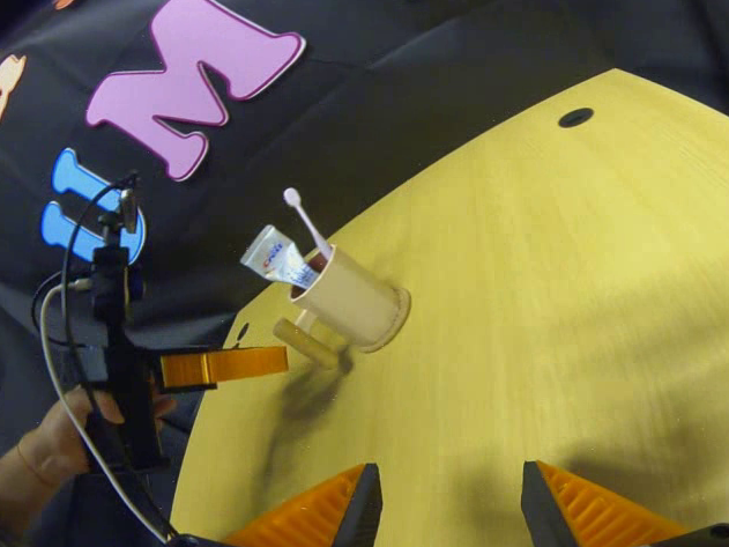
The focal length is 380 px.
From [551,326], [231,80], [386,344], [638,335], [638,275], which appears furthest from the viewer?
[231,80]

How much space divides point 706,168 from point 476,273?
24.2 cm

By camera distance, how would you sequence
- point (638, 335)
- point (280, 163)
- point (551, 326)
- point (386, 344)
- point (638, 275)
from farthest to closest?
1. point (280, 163)
2. point (386, 344)
3. point (551, 326)
4. point (638, 275)
5. point (638, 335)

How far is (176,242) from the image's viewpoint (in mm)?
752

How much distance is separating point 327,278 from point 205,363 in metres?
0.147

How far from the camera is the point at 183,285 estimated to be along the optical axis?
868 mm

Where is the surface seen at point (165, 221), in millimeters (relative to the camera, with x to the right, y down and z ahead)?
(-425, -132, 702)

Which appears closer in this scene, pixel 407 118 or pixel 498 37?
pixel 498 37

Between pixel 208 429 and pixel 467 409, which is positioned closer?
pixel 467 409

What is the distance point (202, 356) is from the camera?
0.313 metres

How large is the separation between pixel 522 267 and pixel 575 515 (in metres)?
0.245

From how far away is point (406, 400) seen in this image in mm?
298

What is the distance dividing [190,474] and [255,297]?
51.7 cm

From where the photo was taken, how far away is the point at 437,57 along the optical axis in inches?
17.92

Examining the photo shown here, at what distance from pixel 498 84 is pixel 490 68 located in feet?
0.115

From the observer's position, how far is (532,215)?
0.333 metres

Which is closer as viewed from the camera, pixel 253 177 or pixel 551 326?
pixel 551 326

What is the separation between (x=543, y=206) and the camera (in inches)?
12.88

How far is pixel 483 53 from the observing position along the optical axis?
440 mm

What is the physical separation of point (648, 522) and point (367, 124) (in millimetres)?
617

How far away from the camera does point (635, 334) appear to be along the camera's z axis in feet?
0.574

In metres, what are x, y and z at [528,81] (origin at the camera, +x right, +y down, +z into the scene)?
(0.235, -0.350, 0.468)

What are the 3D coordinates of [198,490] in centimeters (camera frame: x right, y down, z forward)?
(-34.5, 44.7, 54.5)
